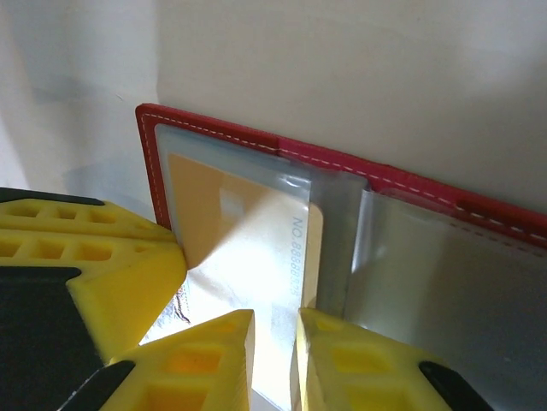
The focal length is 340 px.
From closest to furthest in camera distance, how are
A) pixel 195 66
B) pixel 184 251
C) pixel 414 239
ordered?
1. pixel 414 239
2. pixel 195 66
3. pixel 184 251

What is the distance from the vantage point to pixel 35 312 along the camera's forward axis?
8.5cm

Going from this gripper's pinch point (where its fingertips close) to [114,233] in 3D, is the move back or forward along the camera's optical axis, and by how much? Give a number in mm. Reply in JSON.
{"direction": "forward", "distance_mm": 21}

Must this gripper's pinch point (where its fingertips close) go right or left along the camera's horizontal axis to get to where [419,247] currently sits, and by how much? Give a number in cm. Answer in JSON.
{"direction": "right", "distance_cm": 3.0}

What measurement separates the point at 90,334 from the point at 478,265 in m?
0.098

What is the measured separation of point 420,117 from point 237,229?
0.055 m

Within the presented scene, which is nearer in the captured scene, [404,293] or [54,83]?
[404,293]

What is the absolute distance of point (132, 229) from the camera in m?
0.119

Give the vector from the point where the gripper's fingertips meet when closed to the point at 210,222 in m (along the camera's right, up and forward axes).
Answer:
(-0.020, 0.029, 0.008)

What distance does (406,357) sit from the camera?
65mm

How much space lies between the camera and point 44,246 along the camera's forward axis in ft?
0.320

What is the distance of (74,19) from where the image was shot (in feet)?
0.416

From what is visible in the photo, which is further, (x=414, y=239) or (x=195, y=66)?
(x=195, y=66)

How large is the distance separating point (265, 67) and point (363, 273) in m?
0.055

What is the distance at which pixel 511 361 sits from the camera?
0.069m

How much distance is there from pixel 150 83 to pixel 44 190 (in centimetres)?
20.4

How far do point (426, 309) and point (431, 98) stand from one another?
4.7 cm

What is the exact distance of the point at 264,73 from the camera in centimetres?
8.2

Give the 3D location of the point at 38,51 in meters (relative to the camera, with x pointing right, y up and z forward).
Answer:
(-0.113, 0.074, 0.160)

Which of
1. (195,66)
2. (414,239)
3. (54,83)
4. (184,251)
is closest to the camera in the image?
(414,239)

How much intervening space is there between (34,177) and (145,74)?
0.680 ft

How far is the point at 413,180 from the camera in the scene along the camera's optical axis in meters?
0.067

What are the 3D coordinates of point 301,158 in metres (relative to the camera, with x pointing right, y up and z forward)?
(0.007, 0.011, 0.083)

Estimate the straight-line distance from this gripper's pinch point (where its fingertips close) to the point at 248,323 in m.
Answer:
0.016

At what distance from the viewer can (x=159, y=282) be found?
0.361 ft

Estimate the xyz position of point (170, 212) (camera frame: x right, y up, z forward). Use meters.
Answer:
(-0.035, -0.003, 0.117)

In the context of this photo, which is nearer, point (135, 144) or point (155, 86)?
point (155, 86)
